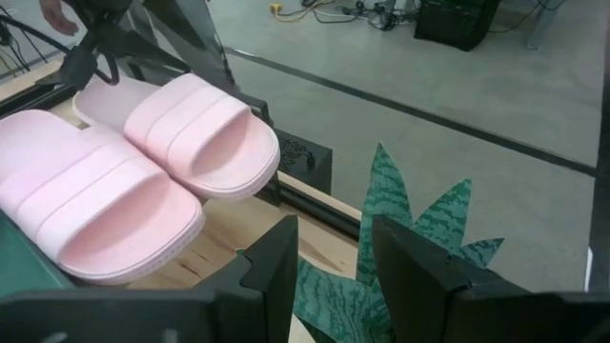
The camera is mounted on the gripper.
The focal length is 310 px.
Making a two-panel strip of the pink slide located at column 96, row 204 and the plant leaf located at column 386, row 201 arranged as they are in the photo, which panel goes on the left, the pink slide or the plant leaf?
the pink slide
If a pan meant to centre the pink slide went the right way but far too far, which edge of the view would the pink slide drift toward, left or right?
right
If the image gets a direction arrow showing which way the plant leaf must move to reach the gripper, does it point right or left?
left
